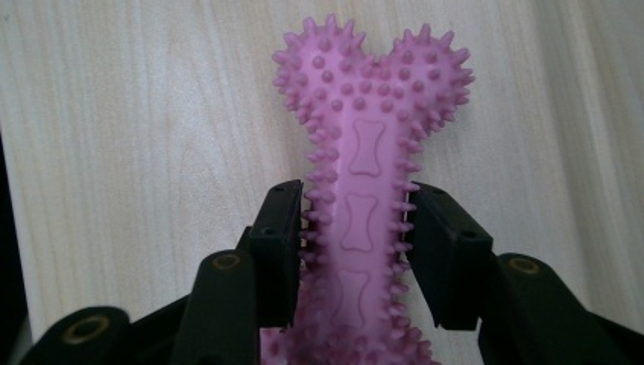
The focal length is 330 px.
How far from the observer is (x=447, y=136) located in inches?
4.69

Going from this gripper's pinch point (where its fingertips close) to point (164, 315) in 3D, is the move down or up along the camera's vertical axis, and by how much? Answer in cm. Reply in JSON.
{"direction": "down", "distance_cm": 1.9}

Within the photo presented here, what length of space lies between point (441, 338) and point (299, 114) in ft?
0.267

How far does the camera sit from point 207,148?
0.120 metres

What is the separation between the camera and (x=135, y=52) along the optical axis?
122 mm

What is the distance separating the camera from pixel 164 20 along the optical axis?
0.399ft

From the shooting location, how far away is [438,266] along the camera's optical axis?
0.241 ft

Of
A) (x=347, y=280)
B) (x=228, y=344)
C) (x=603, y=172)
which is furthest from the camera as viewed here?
(x=603, y=172)

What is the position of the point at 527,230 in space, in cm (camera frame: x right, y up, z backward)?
(7.4, -1.7, -11.8)

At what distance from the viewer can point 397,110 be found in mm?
78

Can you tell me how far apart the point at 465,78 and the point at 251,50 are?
0.076 m

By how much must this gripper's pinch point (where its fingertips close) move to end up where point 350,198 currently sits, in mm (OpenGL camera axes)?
(-2, 3, 36)

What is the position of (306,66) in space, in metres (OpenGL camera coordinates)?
(-0.004, 0.029, -0.083)

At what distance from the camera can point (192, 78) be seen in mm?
121

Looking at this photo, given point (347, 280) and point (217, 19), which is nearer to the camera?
point (347, 280)

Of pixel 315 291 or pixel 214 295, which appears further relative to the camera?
pixel 315 291

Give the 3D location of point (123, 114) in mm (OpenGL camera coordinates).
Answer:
(-73, 25, -121)

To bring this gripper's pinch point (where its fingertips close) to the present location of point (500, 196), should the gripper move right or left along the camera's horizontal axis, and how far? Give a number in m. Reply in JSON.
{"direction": "right", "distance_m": 0.055}

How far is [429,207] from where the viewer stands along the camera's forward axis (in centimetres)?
8.0

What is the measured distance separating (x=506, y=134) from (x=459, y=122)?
0.018m

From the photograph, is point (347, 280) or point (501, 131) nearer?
point (347, 280)

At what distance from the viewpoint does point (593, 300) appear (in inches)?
4.59

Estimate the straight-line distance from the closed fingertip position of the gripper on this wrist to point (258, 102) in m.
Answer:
0.048

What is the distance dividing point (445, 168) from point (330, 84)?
0.060m

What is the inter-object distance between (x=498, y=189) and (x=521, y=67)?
45 millimetres

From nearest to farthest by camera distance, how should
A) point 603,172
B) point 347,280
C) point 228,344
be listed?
point 228,344
point 347,280
point 603,172
